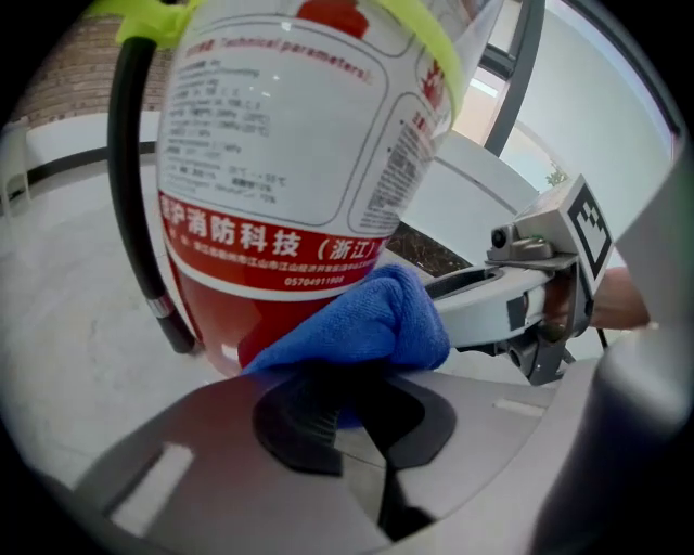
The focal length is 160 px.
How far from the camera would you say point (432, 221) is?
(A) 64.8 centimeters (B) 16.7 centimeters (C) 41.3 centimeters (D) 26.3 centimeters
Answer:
C
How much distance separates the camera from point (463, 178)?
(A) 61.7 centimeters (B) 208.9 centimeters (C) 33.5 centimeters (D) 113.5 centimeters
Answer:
C
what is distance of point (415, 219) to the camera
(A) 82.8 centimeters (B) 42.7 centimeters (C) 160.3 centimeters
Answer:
B
